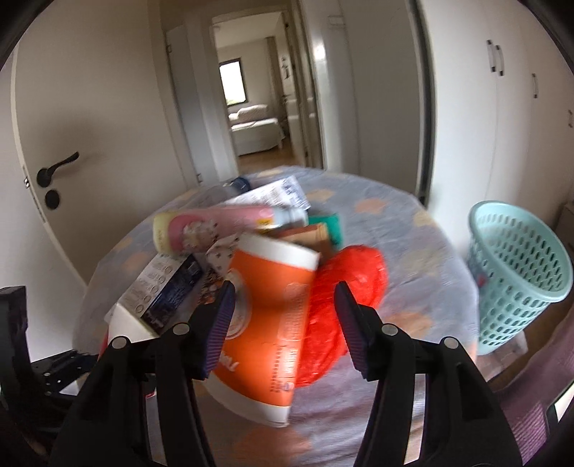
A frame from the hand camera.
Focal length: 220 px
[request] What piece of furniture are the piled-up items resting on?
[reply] A table with a mottled top
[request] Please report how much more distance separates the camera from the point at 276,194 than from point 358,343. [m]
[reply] 0.217
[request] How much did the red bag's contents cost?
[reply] The photo doesn't show a price, so I can't tell.
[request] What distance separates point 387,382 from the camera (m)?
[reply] 0.049
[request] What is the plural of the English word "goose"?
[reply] Geese
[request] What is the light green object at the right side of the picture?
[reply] It is a round plastic basket with holes in its sides.
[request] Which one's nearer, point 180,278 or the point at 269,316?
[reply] point at 269,316
